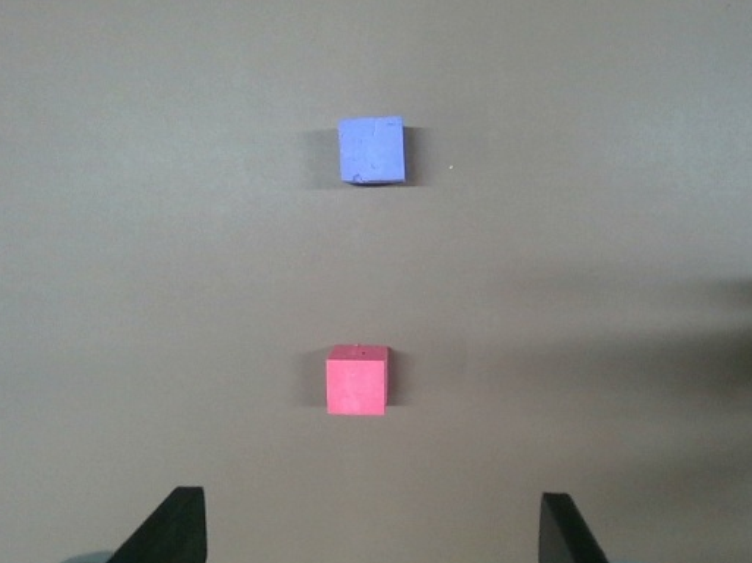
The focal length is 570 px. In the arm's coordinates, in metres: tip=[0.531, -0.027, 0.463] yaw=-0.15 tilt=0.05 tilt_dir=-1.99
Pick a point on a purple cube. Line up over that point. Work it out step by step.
Purple cube: pixel (373, 148)
Where the gripper would land: (406, 308)
Offset right in the picture ≈ -0.028 m
Offset up in the picture ≈ 0.164 m
Picture right, in the arm's axes = (cos(yaw), sin(yaw)) = (cos(-0.15), sin(-0.15)) = (0.989, -0.149)
Picture up, in the arm's axes = (-sin(yaw), cos(yaw)) = (0.149, 0.989)
Move = offset right × picture right + offset up × picture up = -0.028 × (0.989, -0.149) + 0.164 × (0.149, 0.989) = (-0.003, 0.166) m
New position = tip + move = (0.531, -0.027) + (-0.003, 0.166) = (0.528, 0.139) m
Length of the move = √((-0.003)² + 0.166²) = 0.166 m
Lined up already (within 0.02 m)? 0.166 ≥ 0.02, so no
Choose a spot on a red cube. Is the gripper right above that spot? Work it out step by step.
Red cube: pixel (358, 378)
Where the gripper would land: (406, 308)
Offset right in the picture ≈ -0.049 m
Offset up in the picture ≈ -0.065 m
Picture right, in the arm's axes = (cos(yaw), sin(yaw)) = (cos(-0.15), sin(-0.15)) = (0.989, -0.149)
Picture up, in the arm's axes = (-sin(yaw), cos(yaw)) = (0.149, 0.989)
Move = offset right × picture right + offset up × picture up = -0.049 × (0.989, -0.149) + (-0.065) × (0.149, 0.989) = (-0.058, -0.057) m
New position = tip + move = (0.531, -0.027) + (-0.058, -0.057) = (0.473, -0.084) m
Length of the move = √((-0.058)² + (-0.057)²) = 0.081 m
Lined up (within 0.02 m)? 0.081 ≥ 0.02, so no
